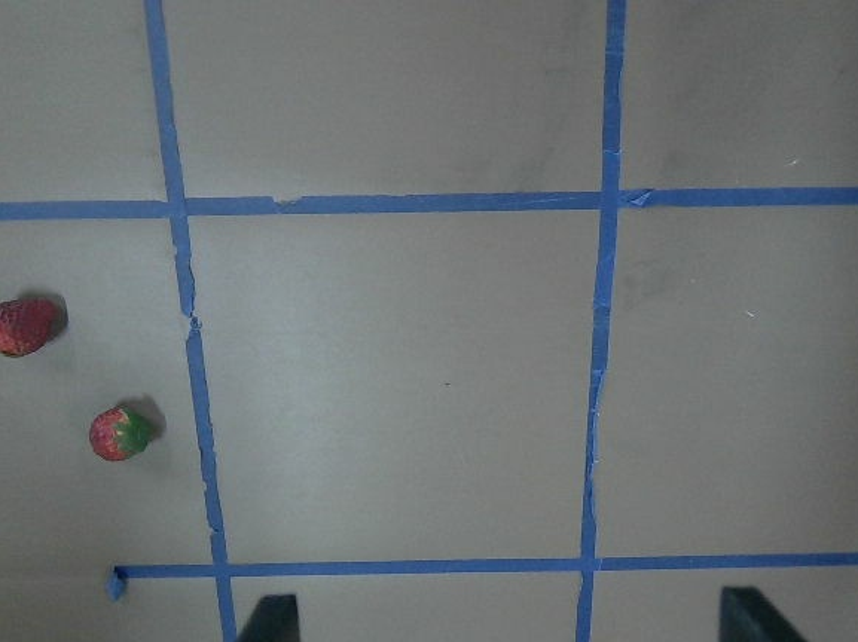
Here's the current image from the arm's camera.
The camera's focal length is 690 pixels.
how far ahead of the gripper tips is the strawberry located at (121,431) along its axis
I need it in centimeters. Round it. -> It's 24 cm.
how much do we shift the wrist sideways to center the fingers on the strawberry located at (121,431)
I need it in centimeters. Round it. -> Should be 21 cm left.
